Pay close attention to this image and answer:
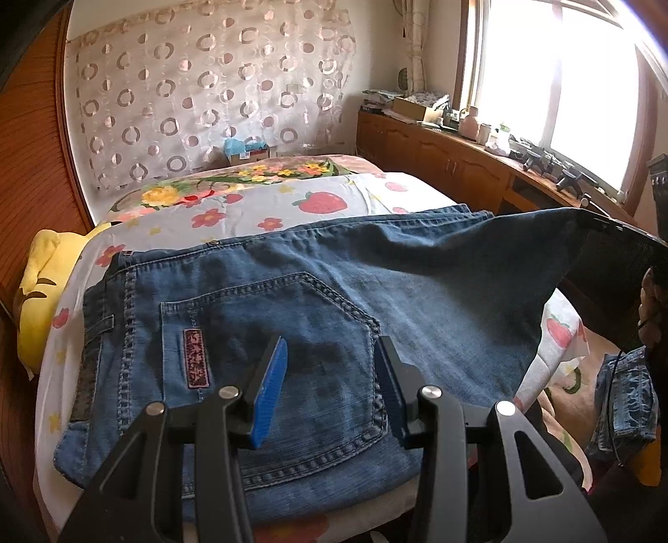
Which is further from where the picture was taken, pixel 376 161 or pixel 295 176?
pixel 376 161

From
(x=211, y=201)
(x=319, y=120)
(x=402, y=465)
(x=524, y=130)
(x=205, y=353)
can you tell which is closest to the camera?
(x=402, y=465)

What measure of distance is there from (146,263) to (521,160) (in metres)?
1.694

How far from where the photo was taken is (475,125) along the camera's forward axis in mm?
1271

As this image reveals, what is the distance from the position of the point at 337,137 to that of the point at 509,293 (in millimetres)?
2210

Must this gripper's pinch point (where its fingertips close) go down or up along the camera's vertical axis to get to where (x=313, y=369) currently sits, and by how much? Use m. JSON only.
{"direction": "down", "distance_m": 0.024}

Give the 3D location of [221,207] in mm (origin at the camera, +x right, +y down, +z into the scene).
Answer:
(-176, -112, 372)

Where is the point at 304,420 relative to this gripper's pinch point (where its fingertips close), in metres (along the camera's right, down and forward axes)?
(-0.016, 0.048, 0.002)

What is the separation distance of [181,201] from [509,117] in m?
2.104

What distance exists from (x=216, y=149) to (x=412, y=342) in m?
2.074

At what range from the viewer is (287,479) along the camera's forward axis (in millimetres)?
109

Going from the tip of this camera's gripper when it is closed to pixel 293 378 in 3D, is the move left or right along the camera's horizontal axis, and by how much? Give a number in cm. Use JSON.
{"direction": "left", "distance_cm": 2.4}

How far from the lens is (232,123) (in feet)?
5.296

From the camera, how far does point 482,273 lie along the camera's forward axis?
0.239 metres

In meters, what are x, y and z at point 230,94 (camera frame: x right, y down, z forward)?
(-0.761, -1.372, 1.445)

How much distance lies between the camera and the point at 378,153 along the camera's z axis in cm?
194.6

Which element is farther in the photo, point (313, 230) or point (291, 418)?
point (313, 230)

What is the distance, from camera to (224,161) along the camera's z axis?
177.5 cm

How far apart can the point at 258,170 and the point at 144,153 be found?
3.658ft

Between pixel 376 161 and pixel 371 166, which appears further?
pixel 376 161

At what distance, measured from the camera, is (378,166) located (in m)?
1.996

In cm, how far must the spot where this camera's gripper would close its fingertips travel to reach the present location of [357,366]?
4.2

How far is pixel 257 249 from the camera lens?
0.780 feet

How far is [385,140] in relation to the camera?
1810 mm

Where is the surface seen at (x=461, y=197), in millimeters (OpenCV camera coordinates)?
(785, -486, 1368)

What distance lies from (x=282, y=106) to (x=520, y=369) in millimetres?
2157

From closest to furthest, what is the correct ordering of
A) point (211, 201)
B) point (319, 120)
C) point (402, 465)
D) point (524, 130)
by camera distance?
point (402, 465) < point (211, 201) < point (524, 130) < point (319, 120)
